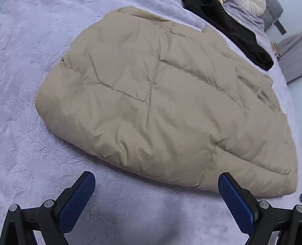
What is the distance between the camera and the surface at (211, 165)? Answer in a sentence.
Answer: The surface at (211, 165) sits 14 cm from the camera.
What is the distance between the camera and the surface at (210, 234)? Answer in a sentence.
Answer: The surface at (210, 234) sits 16 cm from the camera.
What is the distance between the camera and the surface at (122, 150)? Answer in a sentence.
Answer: The surface at (122, 150) sits 12 cm from the camera.
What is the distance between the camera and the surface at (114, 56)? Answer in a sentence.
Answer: The surface at (114, 56) sits 15 cm from the camera.
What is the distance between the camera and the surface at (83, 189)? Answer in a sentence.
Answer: The surface at (83, 189) sits 9 cm from the camera.
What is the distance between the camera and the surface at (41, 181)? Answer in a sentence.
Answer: The surface at (41, 181) sits 11 cm from the camera.
